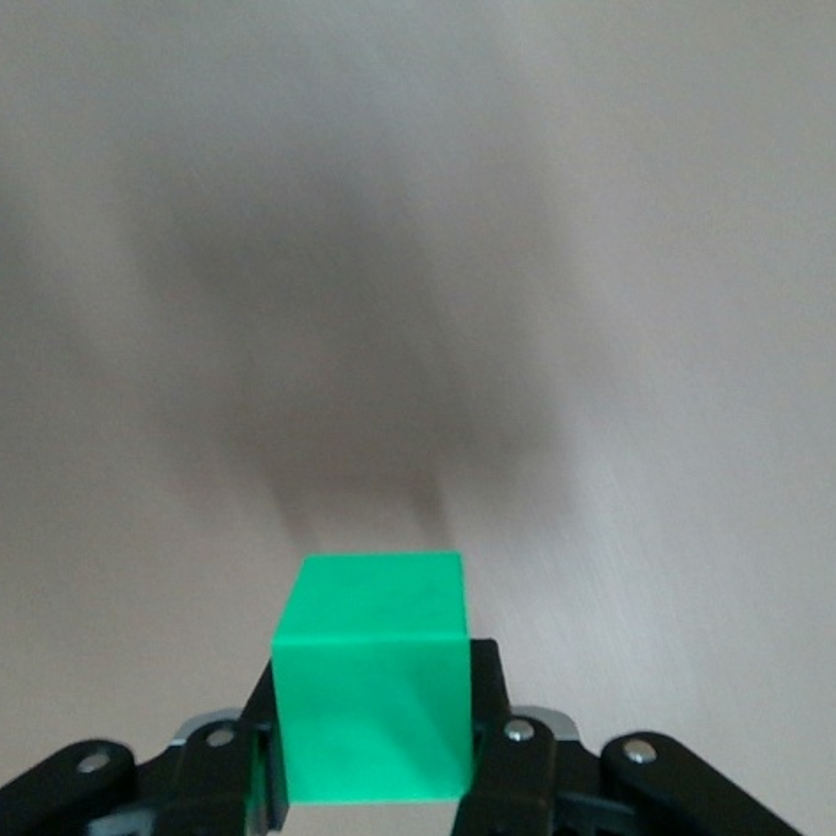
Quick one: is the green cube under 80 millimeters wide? Yep
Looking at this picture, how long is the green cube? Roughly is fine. 48 millimeters
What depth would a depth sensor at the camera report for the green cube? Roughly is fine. 118 millimeters
